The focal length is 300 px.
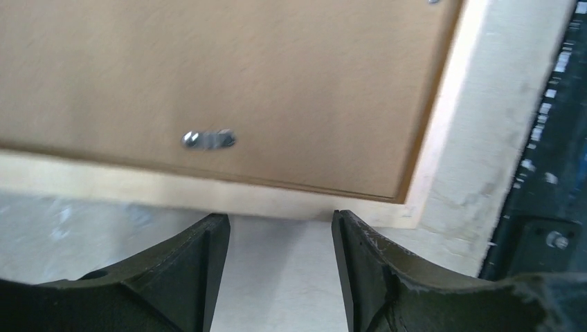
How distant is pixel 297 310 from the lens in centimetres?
18.7

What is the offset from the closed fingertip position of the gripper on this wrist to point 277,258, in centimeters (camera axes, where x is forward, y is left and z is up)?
(2.5, 0.4, -2.7)

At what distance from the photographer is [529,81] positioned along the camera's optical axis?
0.670 feet

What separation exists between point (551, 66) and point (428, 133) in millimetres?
118

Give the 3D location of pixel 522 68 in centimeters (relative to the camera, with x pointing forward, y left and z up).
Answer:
(19.9, -15.2, 6.8)

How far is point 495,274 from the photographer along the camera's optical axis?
0.237m

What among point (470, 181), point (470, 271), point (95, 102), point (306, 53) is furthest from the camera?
point (470, 271)

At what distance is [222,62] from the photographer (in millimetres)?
129

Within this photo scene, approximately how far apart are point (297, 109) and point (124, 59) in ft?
0.250

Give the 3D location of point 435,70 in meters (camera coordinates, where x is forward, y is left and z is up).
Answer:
(0.165, -0.077, 0.055)

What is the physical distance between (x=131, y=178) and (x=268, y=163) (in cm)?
6.1

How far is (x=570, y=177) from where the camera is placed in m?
0.236

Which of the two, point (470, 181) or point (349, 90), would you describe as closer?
point (349, 90)

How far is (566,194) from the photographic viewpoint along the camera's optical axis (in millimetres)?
240

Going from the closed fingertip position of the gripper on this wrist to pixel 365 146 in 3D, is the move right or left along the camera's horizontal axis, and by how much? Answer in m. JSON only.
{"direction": "right", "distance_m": 0.044}

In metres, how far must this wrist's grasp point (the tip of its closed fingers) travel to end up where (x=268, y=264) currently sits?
0.040

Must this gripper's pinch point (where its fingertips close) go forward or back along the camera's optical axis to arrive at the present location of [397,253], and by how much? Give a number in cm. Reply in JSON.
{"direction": "back", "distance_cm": 5.7}

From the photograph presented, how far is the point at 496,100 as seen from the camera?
19.9 cm

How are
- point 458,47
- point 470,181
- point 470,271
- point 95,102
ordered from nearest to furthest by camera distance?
point 95,102, point 458,47, point 470,181, point 470,271

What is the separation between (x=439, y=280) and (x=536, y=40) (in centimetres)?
21.4

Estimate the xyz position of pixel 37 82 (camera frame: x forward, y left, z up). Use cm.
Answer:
(11.1, 9.9, 3.3)

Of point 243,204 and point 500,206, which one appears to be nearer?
point 243,204

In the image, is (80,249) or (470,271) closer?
(80,249)

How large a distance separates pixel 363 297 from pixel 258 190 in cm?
6.9

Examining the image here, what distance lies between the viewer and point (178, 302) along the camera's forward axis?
88 mm

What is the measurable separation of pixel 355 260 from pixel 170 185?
84 mm

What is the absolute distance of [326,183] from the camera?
0.527ft
